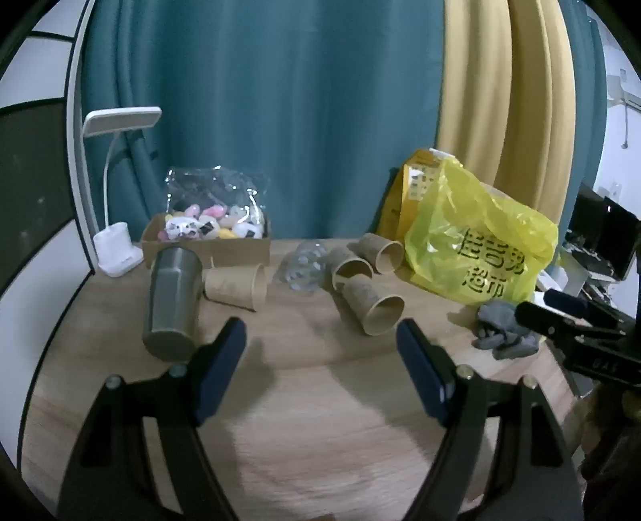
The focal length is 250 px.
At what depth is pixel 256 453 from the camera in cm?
18.4

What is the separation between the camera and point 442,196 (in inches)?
15.92

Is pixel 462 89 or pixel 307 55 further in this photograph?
pixel 462 89

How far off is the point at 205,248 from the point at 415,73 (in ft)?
1.941

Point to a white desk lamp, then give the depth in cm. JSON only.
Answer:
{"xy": [116, 236], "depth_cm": 37.5}

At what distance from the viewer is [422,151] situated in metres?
0.425

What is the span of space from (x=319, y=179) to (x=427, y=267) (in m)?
0.300

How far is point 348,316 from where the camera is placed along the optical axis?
1.253ft

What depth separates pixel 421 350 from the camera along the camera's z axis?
8.8 cm

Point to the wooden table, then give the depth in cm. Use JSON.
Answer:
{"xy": [320, 401], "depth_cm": 25.0}

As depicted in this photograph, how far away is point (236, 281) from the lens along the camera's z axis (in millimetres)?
335

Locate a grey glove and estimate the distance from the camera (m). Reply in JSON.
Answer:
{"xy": [500, 329], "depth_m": 0.318}

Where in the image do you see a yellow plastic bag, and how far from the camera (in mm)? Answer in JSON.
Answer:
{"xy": [476, 249], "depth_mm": 418}

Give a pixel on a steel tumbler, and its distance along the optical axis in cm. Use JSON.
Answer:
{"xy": [172, 302], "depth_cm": 25.6}

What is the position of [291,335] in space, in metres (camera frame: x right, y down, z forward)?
(-0.039, 0.106, 0.335)

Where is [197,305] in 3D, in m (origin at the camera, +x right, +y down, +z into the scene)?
(-0.169, 0.062, 0.306)

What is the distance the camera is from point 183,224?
1.234ft

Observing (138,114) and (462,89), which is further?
(462,89)

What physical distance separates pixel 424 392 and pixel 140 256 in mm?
547

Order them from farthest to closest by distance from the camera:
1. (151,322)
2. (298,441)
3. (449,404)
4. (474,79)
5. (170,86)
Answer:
(474,79) > (170,86) > (151,322) > (298,441) > (449,404)

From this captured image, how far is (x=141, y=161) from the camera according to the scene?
1.182 feet

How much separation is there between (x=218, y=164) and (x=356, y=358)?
1.424ft

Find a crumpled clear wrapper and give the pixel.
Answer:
(303, 266)
